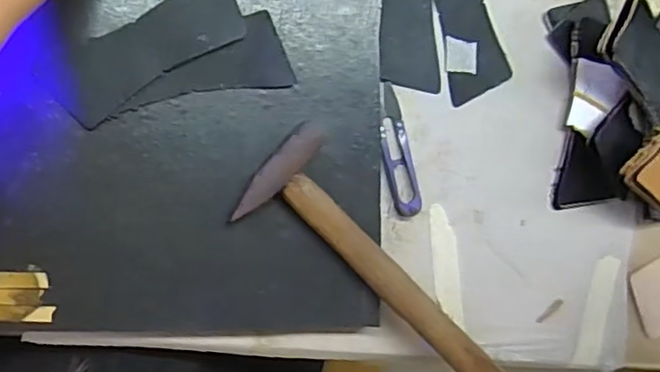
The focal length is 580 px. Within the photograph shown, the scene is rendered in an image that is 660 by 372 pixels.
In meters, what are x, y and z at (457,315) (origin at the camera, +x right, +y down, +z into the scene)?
(0.091, 0.097, 0.461)

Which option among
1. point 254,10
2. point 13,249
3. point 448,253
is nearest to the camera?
point 13,249

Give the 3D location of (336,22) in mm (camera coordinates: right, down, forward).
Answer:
(1, -114, 407)

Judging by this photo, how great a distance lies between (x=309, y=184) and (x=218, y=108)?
0.080m

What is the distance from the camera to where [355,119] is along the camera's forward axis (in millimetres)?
411

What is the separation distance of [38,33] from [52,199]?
111mm

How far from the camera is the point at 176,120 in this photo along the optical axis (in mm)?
375

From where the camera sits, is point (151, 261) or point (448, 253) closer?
point (151, 261)

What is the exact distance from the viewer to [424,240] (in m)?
0.452

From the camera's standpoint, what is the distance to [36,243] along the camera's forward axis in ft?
1.145

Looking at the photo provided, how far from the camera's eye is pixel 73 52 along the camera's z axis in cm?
35.8

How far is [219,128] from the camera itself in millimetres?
384

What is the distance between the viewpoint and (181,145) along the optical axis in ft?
1.236

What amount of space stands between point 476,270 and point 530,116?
12.5 centimetres

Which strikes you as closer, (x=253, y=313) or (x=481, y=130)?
(x=253, y=313)

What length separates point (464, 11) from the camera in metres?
0.458

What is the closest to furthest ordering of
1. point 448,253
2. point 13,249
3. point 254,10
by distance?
point 13,249, point 254,10, point 448,253

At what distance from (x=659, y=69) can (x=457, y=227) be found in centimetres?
18.2

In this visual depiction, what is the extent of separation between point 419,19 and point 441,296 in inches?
8.19

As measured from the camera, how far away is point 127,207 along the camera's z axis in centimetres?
36.8

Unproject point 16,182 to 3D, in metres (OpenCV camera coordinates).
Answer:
(-0.204, -0.002, 0.346)

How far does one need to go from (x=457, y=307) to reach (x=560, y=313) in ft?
0.264

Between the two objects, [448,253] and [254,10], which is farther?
[448,253]
